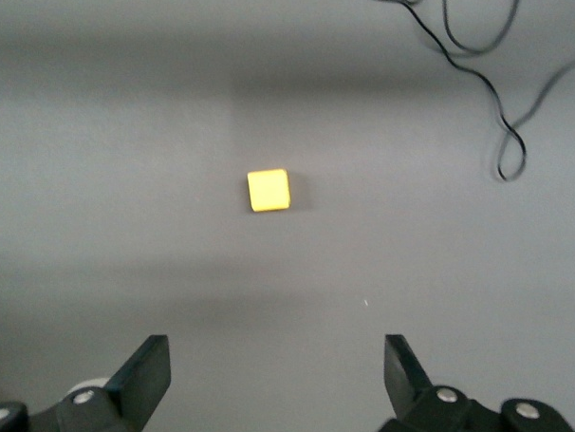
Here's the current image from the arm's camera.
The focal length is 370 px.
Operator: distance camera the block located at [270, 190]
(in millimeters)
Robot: 497 millimeters, roughly.
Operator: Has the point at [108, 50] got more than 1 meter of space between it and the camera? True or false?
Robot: false
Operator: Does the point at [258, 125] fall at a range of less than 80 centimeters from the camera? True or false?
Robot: true
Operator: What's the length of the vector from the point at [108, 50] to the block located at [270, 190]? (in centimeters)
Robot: Roughly 31.5 centimeters in a straight line.
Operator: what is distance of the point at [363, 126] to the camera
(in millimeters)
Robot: Looks like 530 millimeters.
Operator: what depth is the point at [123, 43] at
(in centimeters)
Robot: Looks like 53.1 centimeters.
